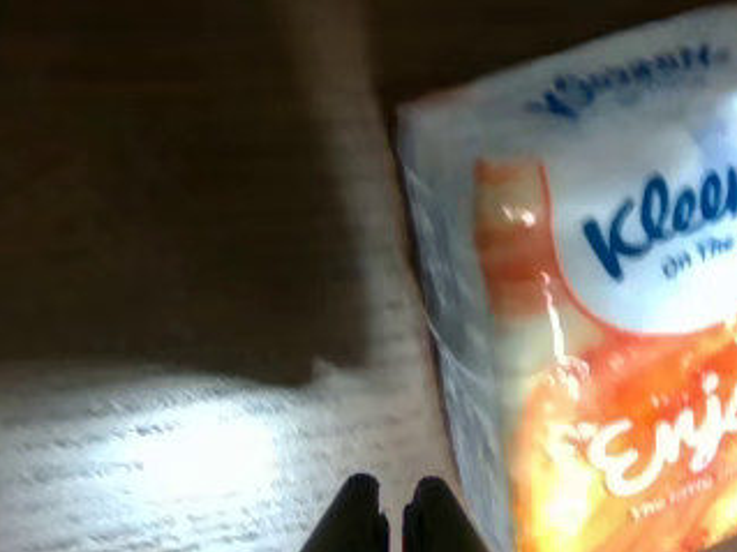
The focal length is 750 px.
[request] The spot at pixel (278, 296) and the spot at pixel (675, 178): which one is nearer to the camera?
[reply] spot at pixel (675, 178)
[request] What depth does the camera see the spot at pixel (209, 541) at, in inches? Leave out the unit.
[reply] 4.4
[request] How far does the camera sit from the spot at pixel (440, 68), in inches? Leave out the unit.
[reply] 3.6
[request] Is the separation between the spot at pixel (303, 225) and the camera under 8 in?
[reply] yes
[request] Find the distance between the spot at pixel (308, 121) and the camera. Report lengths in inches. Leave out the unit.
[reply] 3.5
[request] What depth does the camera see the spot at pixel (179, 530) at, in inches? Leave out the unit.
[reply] 4.3
